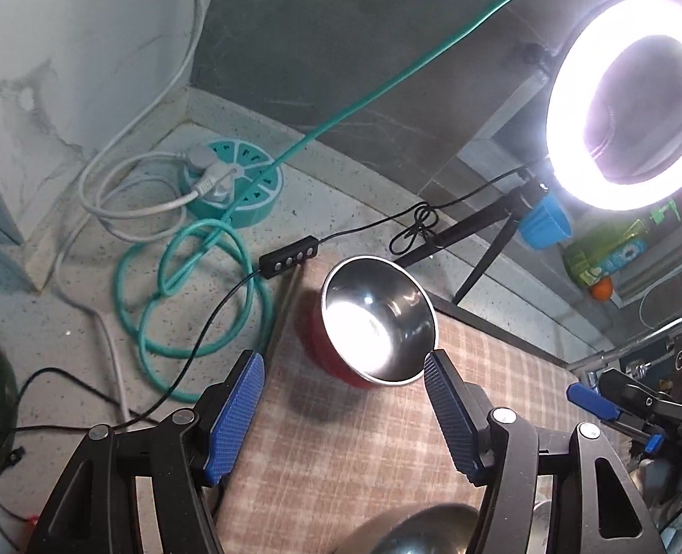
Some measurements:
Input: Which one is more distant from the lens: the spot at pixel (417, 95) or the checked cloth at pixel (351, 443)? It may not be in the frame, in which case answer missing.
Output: spot at pixel (417, 95)
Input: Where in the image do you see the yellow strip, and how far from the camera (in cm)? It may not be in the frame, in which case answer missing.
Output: missing
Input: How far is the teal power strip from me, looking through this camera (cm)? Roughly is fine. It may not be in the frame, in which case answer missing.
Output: 31
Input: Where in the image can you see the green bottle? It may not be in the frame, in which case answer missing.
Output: (604, 251)
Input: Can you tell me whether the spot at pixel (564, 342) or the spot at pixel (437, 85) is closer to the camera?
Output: spot at pixel (437, 85)
